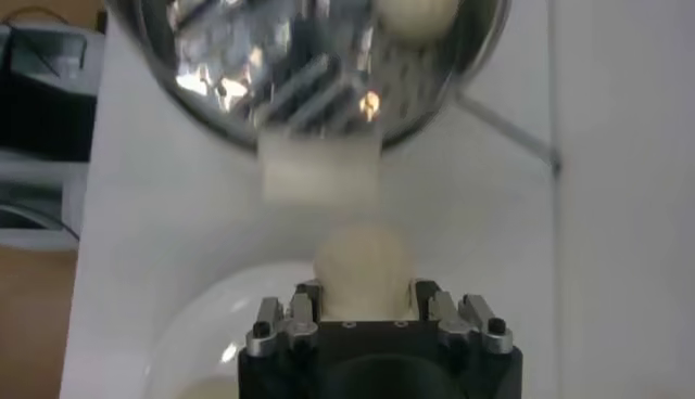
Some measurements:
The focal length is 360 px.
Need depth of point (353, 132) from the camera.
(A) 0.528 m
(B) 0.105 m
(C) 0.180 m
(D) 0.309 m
D
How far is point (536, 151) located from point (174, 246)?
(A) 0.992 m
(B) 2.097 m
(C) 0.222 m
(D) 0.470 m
D
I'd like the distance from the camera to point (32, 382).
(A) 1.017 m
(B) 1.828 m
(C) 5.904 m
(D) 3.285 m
A
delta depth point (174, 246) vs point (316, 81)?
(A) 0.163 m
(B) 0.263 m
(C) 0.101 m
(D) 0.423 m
C
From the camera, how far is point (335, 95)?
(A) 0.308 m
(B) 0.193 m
A
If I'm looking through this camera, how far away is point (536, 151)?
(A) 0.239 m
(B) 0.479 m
B
